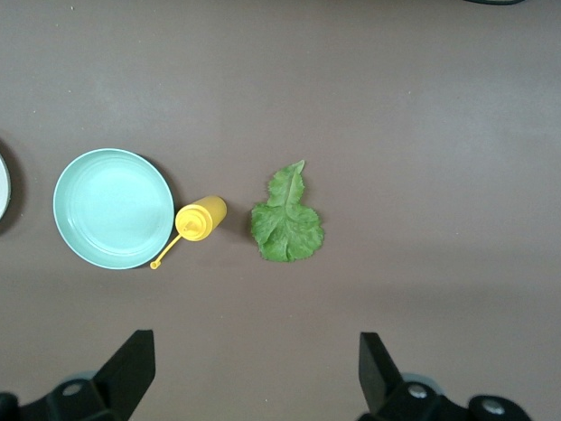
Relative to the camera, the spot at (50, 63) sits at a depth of 56 cm.
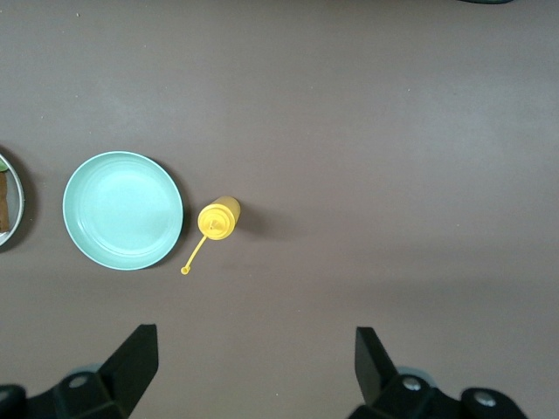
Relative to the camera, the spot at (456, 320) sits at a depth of 61 cm.
